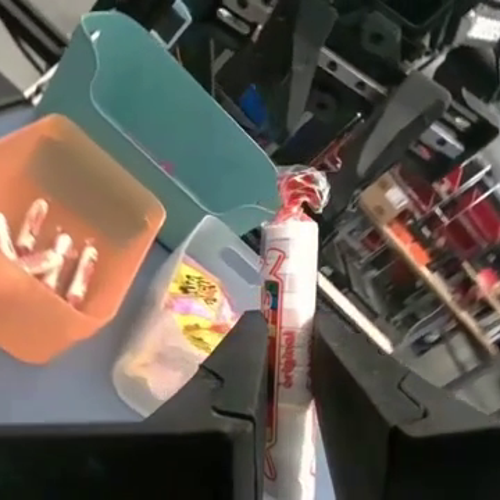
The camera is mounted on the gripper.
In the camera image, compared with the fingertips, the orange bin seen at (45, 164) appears higher.
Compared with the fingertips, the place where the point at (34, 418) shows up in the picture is lower.
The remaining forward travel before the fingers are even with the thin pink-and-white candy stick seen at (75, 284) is 21.9 centimetres.
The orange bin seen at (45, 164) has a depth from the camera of 38.6 centimetres.
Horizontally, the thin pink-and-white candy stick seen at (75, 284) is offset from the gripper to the left.
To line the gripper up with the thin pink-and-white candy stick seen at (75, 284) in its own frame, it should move 14.3 centimetres left and 8.9 centimetres down.
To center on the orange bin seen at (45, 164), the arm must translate left.
